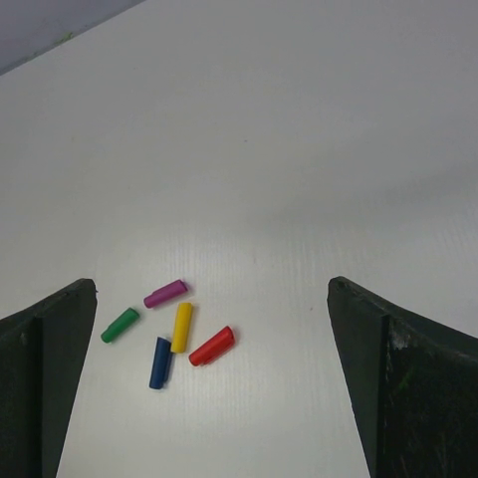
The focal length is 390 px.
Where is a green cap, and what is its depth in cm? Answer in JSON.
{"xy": [119, 325], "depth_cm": 35.4}
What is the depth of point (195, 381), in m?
0.313
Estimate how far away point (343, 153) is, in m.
0.310
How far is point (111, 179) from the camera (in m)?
0.424
